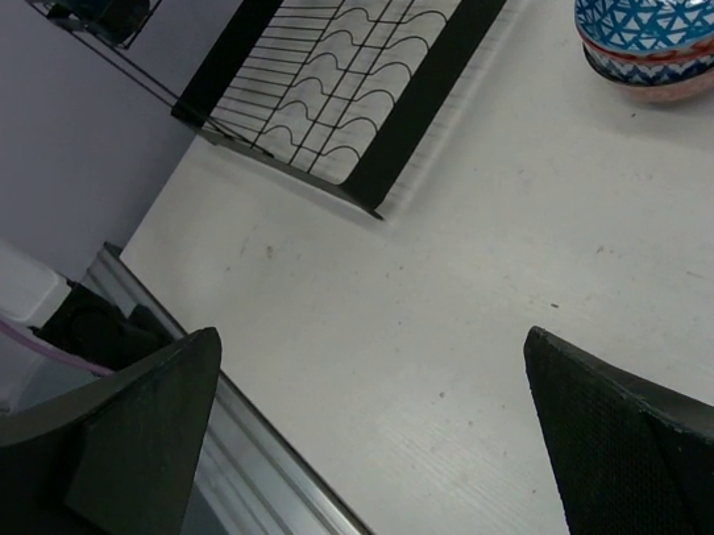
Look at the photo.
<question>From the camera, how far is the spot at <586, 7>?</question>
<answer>35.6 centimeters</answer>
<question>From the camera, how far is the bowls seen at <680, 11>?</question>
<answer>35.8 centimeters</answer>
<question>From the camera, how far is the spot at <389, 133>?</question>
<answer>45.5 centimeters</answer>
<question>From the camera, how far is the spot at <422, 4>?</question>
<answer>56.5 centimeters</answer>
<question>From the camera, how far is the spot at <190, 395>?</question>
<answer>12.6 centimeters</answer>
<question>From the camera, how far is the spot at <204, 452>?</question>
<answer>52.4 centimeters</answer>
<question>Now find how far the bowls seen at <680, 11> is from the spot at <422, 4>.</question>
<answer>28.4 centimeters</answer>
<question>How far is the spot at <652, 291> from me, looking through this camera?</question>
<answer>33.9 centimeters</answer>
